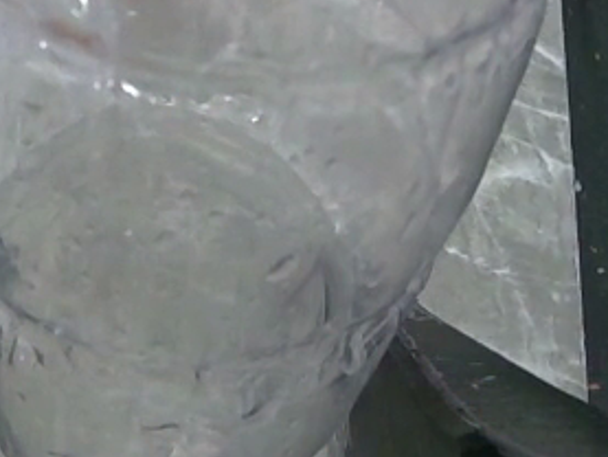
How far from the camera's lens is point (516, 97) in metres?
0.310

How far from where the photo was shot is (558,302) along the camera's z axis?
0.931ft

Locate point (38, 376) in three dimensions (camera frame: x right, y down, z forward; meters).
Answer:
(-0.030, 0.017, 0.096)

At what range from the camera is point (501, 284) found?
287mm

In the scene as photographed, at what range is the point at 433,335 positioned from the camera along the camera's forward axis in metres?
0.109

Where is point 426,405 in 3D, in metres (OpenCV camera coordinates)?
(0.012, 0.018, 0.090)

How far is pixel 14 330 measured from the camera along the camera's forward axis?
0.095 meters

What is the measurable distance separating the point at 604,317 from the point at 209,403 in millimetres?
214

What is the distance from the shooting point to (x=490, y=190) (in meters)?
0.299

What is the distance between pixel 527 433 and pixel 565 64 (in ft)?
0.852

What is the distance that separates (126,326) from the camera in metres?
0.093

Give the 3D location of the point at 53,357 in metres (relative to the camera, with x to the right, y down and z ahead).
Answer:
(-0.028, 0.014, 0.095)

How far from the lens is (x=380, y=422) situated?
108mm

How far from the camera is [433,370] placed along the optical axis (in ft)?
0.315
